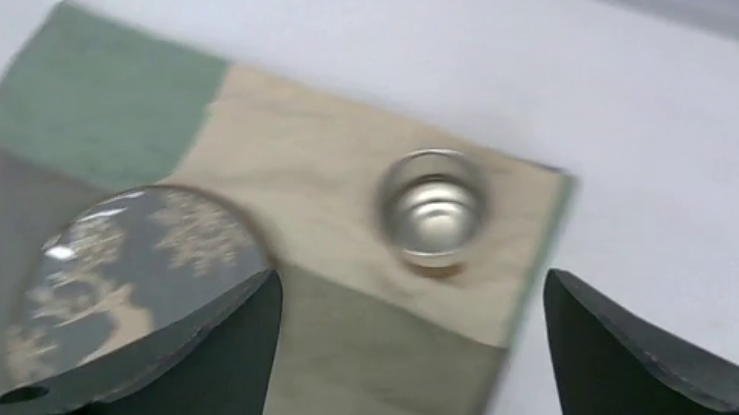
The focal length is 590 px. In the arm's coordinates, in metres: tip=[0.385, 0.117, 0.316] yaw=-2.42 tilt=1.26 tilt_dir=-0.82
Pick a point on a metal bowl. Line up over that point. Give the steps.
Metal bowl: at (432, 193)
Where the gripper would land: (454, 393)
Error right in the image ≈ -0.012 m
Error up in the image ≈ 0.151 m
Image right, in the arm's axes = (cos(yaw), sin(yaw)) = (cos(-2.42), sin(-2.42)) = (-0.751, -0.661)
Image up, in the arm's axes = (-sin(yaw), cos(yaw)) = (0.661, -0.751)
Move = error right × image right + error up × image up = -0.012 × (-0.751, -0.661) + 0.151 × (0.661, -0.751) = (0.109, -0.105) m
Goal = tip + move = (0.385, 0.117) + (0.109, -0.105) = (0.494, 0.012) m
Distance to move = √(0.109² + (-0.105)²) = 0.151 m
Lined up to begin with (within 0.02 m)? 0.151 ≥ 0.02, so no
